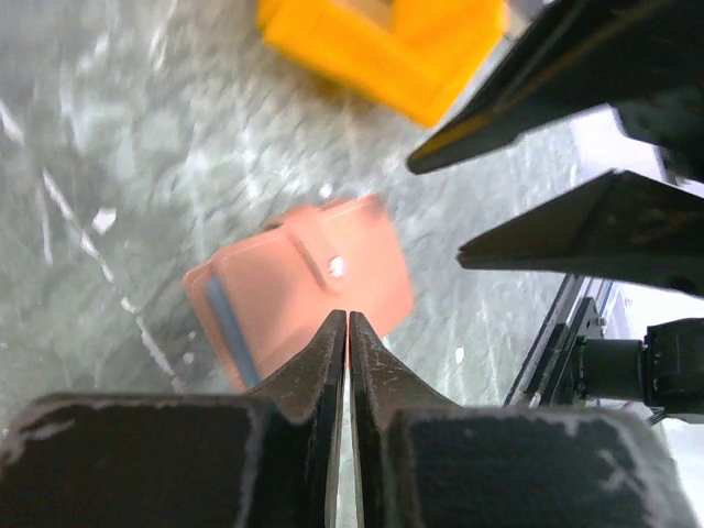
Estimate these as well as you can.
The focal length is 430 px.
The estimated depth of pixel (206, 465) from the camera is 3.1 cm.
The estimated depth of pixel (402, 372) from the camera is 9.2 cm.
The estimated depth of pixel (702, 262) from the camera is 12.1 cm.
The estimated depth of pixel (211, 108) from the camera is 18.9 cm.
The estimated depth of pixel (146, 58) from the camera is 17.0 cm.
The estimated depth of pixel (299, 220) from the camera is 18.9 cm.
